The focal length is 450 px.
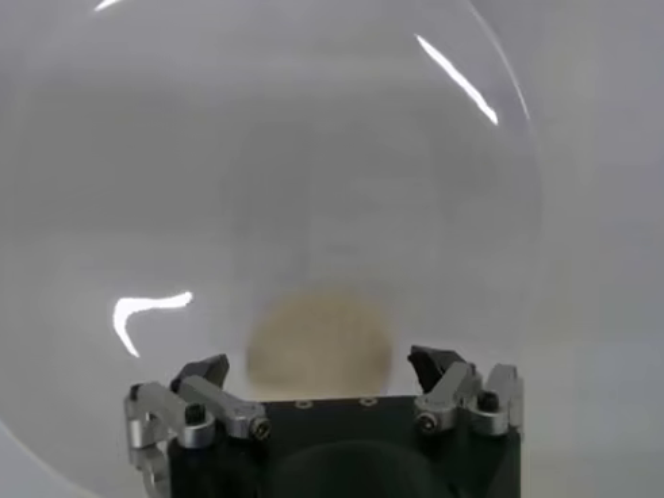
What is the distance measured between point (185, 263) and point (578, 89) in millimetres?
270

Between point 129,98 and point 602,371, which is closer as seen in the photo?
point 129,98

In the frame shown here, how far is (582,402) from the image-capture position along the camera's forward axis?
0.325 metres

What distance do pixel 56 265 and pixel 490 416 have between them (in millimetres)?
206

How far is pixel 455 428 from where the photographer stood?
6.07 inches

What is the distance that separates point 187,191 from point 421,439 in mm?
162

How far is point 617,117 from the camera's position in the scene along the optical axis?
0.313 metres

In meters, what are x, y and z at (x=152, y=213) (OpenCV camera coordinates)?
(-0.094, -0.019, 0.227)

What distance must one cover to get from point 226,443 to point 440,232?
17.0cm

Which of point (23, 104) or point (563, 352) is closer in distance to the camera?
point (23, 104)

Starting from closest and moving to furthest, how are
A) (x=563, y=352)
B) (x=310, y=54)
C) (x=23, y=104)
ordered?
(x=23, y=104)
(x=310, y=54)
(x=563, y=352)

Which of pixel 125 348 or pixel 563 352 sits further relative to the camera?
pixel 563 352

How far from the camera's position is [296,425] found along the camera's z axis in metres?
0.151

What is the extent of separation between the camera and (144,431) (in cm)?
16.6

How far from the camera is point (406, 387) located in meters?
0.264

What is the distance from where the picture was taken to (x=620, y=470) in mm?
335

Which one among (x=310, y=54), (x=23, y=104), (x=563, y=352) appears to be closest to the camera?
(x=23, y=104)

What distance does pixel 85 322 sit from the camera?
0.222m

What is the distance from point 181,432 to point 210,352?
10.5 cm

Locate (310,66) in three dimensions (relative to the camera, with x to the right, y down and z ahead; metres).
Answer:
(-0.012, -0.097, 0.239)

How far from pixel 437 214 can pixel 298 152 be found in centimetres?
8.7

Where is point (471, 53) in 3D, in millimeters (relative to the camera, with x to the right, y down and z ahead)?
(78, -109, 258)

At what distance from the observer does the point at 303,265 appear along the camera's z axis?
0.820 ft
